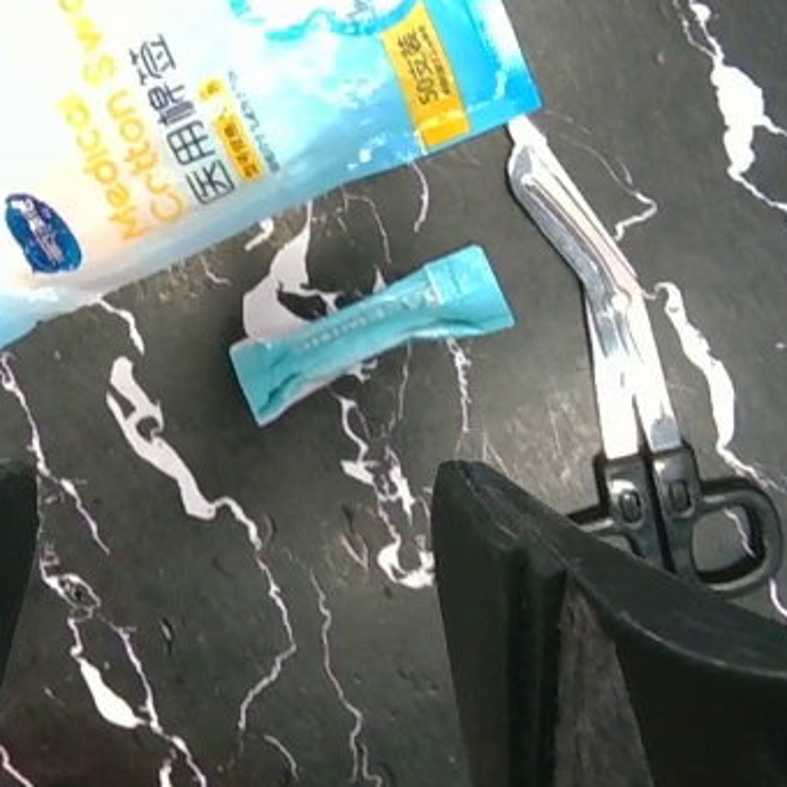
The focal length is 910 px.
Q1. how much further does the gripper need to advance to be level with the blue wipes packet at pixel <271, 28>
A1. That'd be 4.8 inches.

Q2. Sideways, where's the blue wipes packet at pixel <271, 28> compared to the fingertips?
A2. About 0.3 inches to the right.

